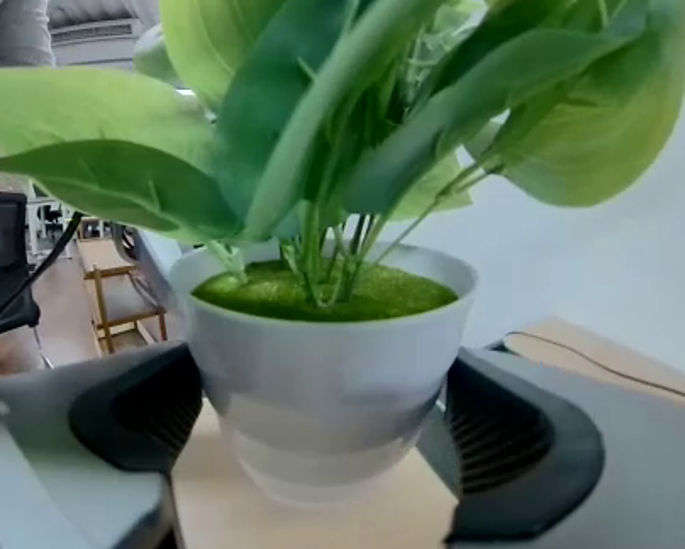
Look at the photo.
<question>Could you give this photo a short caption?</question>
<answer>A leafy green plant in a white pot sits between the black fingers of a gripper.</answer>
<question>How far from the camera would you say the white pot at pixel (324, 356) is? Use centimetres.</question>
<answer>about 4.8 centimeters</answer>
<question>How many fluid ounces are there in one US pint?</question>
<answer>There are 16 US fluid ounces in one US pint.</answer>
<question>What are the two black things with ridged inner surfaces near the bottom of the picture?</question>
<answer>They look like the fingers of the gripper.</answer>
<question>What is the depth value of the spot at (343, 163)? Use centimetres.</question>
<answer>about 5.7 centimeters</answer>
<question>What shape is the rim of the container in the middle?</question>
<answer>The rim is round.</answer>
